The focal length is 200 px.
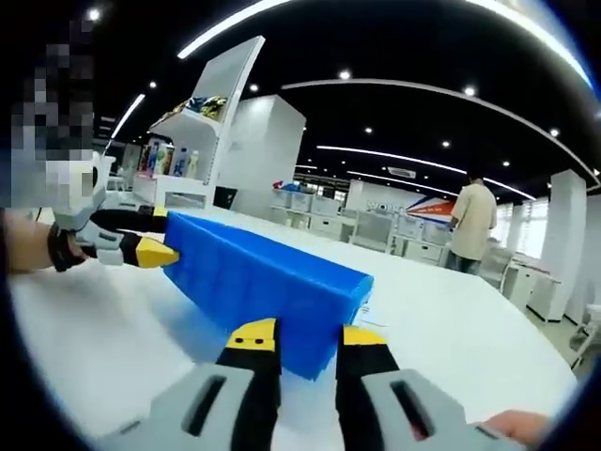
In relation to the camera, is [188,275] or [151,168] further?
[151,168]

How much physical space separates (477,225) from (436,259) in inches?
23.90

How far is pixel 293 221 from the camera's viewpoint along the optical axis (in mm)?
2662

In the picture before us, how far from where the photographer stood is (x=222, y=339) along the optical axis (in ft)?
0.568

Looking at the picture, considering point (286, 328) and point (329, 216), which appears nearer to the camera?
point (286, 328)

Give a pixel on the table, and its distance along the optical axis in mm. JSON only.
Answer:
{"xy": [451, 329], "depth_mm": 254}

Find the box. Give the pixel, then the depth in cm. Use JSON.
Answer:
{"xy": [263, 287], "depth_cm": 11.9}

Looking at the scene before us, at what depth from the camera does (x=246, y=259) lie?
128 mm

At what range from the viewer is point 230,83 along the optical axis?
3.268 feet

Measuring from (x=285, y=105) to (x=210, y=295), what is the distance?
3.505 metres

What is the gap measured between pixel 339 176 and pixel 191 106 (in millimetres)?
5016

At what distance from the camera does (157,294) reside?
0.204 m

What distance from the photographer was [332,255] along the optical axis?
64.1 cm

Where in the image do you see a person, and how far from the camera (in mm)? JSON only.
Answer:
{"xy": [472, 225], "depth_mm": 1451}

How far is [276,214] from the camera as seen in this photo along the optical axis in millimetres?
2774

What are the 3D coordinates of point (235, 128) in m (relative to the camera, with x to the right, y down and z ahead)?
(-1.237, -1.613, 2.816)

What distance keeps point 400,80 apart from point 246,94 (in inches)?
98.48

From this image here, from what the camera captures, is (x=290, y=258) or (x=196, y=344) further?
(x=290, y=258)

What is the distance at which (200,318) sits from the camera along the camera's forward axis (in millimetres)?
195

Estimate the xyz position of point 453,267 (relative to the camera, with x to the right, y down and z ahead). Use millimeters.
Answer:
(1525, 439, 1689)
